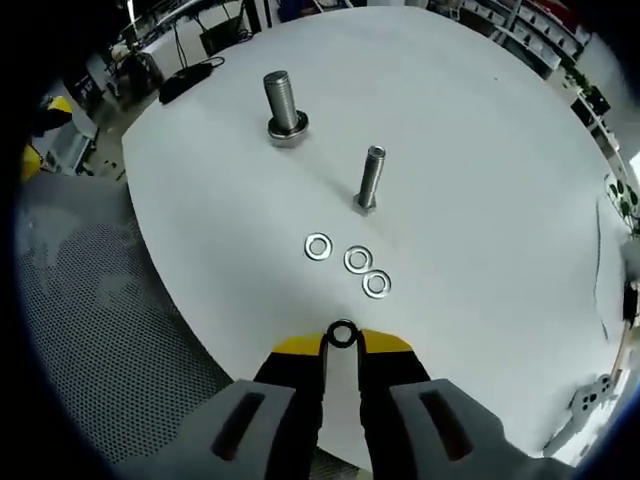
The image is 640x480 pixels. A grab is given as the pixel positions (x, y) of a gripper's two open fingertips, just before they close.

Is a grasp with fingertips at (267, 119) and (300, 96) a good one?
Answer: Yes

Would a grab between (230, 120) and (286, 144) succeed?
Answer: No

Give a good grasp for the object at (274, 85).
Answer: [[247, 115], [320, 98]]

